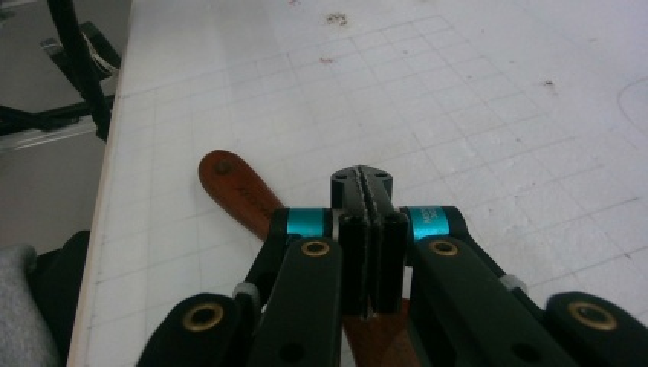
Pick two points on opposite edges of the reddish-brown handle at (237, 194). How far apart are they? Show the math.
True span ≈ 2.2 cm
Edges: (224, 209), (257, 175)
Span in pixels = sqrt((257 - 224)^2 + (209 - 175)^2) = 47 px
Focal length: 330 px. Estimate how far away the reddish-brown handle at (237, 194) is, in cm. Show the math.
Distance from the camera = focal length * true span / span in pixels = 330 * 2.2 / 47 = 15.4 cm
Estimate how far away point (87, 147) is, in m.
1.263
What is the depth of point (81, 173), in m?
1.184
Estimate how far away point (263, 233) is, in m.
0.144
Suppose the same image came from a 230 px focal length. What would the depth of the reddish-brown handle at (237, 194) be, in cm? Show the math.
Distance from the camera = focal length * true span / span in pixels = 230 * 2.2 / 47 = 10.8 cm
